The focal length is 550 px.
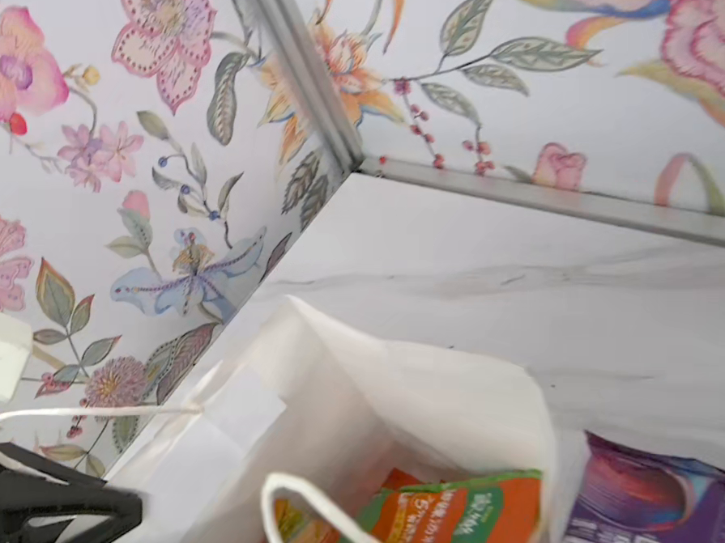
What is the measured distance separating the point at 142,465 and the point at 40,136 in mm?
395

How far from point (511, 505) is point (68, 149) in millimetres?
500

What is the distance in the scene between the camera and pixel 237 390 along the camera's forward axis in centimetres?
28.7

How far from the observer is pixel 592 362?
524 mm

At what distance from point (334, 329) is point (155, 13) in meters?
0.46

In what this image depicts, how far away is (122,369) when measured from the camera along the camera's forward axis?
2.145 ft

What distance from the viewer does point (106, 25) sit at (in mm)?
528

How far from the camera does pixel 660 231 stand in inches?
23.64

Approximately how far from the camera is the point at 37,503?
222 millimetres

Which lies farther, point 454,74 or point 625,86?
point 454,74

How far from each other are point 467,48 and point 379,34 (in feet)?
0.33

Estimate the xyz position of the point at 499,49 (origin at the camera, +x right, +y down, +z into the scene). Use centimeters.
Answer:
(11.7, -19.6, 58.7)

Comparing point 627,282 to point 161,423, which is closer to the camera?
point 161,423

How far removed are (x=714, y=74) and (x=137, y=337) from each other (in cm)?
59.2

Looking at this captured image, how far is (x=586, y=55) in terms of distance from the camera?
0.55 metres

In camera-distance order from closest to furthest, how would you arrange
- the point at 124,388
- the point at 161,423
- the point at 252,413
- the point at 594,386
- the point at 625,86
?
the point at 161,423
the point at 252,413
the point at 594,386
the point at 625,86
the point at 124,388

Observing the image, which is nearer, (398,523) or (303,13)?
(398,523)

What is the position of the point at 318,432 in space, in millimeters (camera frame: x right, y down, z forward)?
(-30, 97, 357)

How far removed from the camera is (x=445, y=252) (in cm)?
64.7

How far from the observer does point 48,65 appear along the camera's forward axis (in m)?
0.49

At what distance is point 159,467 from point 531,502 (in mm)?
183

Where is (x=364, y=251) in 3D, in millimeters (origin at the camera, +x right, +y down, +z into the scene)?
(-5, -23, 690)

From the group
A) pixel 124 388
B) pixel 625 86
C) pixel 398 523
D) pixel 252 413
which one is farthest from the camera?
pixel 124 388
